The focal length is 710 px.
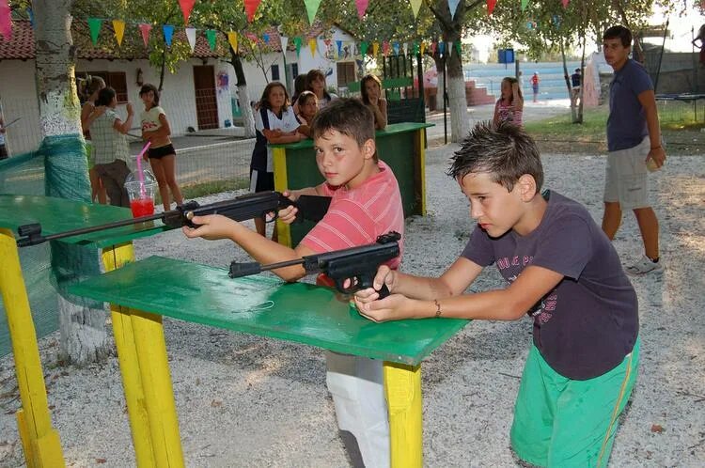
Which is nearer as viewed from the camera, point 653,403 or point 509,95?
point 653,403

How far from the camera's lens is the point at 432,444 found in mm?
3346

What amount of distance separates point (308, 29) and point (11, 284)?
2337 centimetres

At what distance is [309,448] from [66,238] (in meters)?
1.53

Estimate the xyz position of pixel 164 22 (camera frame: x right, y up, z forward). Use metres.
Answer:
(-4.68, 5.29, 17.80)

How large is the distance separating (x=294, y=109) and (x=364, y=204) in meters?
5.64

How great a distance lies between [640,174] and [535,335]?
133 inches

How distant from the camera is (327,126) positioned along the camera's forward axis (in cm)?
241

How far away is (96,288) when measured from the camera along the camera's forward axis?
2393 millimetres

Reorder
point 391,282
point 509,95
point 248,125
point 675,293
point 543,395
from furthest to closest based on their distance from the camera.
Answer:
1. point 248,125
2. point 509,95
3. point 675,293
4. point 543,395
5. point 391,282

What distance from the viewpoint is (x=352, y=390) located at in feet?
8.13

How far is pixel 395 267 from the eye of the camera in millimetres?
2529

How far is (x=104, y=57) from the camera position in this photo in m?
23.1

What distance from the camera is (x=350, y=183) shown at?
8.10 ft

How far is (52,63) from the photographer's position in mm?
4309

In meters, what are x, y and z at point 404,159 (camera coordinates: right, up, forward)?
(0.59, 0.85, 8.07)

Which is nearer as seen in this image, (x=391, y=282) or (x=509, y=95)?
(x=391, y=282)

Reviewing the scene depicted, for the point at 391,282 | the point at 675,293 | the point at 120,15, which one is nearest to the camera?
the point at 391,282

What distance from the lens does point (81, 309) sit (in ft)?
14.6

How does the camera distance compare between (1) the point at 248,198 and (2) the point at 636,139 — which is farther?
(2) the point at 636,139

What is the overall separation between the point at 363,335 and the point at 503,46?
83.7 feet

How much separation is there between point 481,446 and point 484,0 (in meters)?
12.8

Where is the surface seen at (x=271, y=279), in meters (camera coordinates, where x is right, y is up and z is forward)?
(-0.28, -0.16, 2.44)
